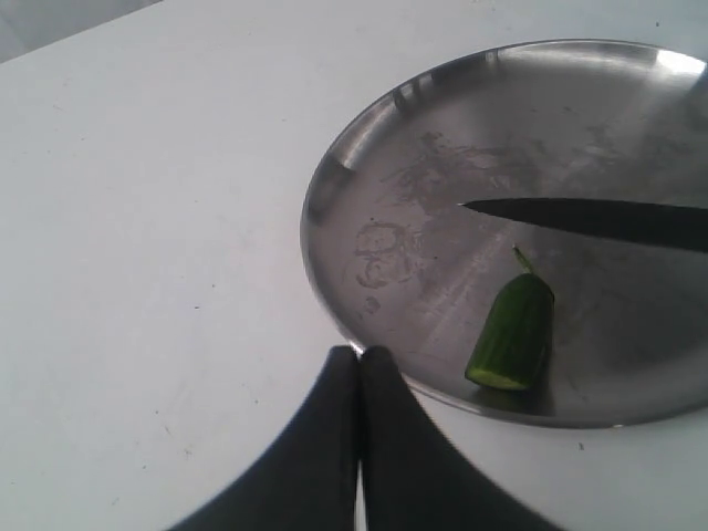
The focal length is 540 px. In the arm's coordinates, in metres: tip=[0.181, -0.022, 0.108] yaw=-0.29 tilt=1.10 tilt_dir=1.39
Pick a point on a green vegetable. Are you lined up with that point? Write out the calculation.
Green vegetable: at (512, 347)
Spot straight below the gripper: (417, 520)
Gap right in the picture ≈ 0.043 m
Gap up in the picture ≈ 0.055 m
Picture right, in the arm's axes = (cos(yaw), sin(yaw)) = (cos(-0.29), sin(-0.29)) = (0.958, -0.286)
Picture up, in the arm's axes = (-sin(yaw), cos(yaw)) = (0.286, 0.958)
Move = gap right · picture right + gap up · picture up = 0.043 · (0.958, -0.286) + 0.055 · (0.286, 0.958) = (0.057, 0.040) m
New position = tip + move = (0.181, -0.022) + (0.057, 0.040) = (0.238, 0.018) m
Length of the move = √(0.057² + 0.040²) = 0.070 m
Lined up (within 0.02 m)? 0.070 ≥ 0.02, so no
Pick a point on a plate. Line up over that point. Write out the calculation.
Plate: at (559, 118)
Spot straight below the gripper: (417, 520)
Gap right in the picture ≈ 0.097 m
Gap up in the picture ≈ 0.209 m
Picture right, in the arm's axes = (cos(yaw), sin(yaw)) = (cos(-0.29), sin(-0.29)) = (0.958, -0.286)
Picture up, in the arm's axes = (-sin(yaw), cos(yaw)) = (0.286, 0.958)
Move = gap right · picture right + gap up · picture up = 0.097 · (0.958, -0.286) + 0.209 · (0.286, 0.958) = (0.153, 0.172) m
New position = tip + move = (0.181, -0.022) + (0.153, 0.172) = (0.334, 0.150) m
Length of the move = √(0.153² + 0.172²) = 0.230 m
Lined up before moving (within 0.02 m)? 0.230 ≥ 0.02, so no
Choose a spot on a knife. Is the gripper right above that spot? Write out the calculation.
Knife: at (647, 224)
Spot straight below the gripper: (417, 520)
Gap right in the picture ≈ 0.116 m
Gap up in the picture ≈ 0.121 m
Picture right, in the arm's axes = (cos(yaw), sin(yaw)) = (cos(-0.29), sin(-0.29)) = (0.958, -0.286)
Picture up, in the arm's axes = (-sin(yaw), cos(yaw)) = (0.286, 0.958)
Move = gap right · picture right + gap up · picture up = 0.116 · (0.958, -0.286) + 0.121 · (0.286, 0.958) = (0.146, 0.083) m
New position = tip + move = (0.181, -0.022) + (0.146, 0.083) = (0.327, 0.061) m
Length of the move = √(0.146² + 0.083²) = 0.168 m
Lined up (within 0.02 m)? 0.168 ≥ 0.02, so no
